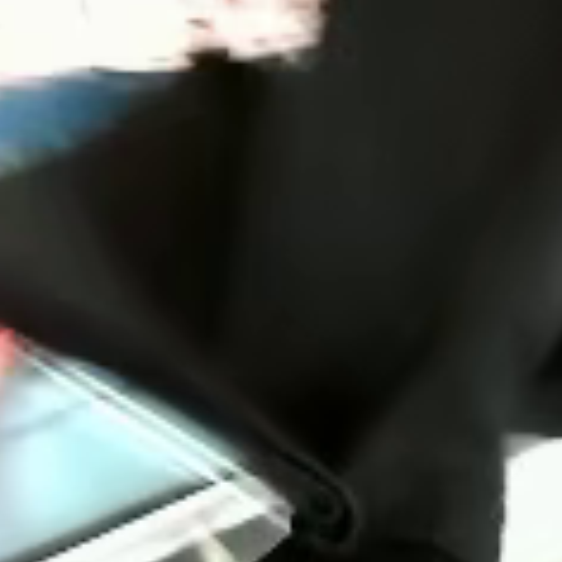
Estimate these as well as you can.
Report the depth value at the spot at 88,40. [cm] Number only.
=> 25.8
Give the depth of the spot at 192,516 relative to the camera. [cm] Number only.
=> 29.9
How much farther away does the spot at 559,516 sit than the spot at 311,50? [cm] Number only.
=> 9.0
What's the distance from my viewpoint to the spot at 30,388? [cm] Number only.
=> 26.9
How much distance separates the camera from the spot at 50,454? [cm] Number only.
=> 27.5
How far does the spot at 230,150 lie from the point of view of this shot? [cm] Number only.
=> 27.7
Q: distance between the spot at 230,150 and the spot at 88,40? [cm] Number only.
=> 4.2
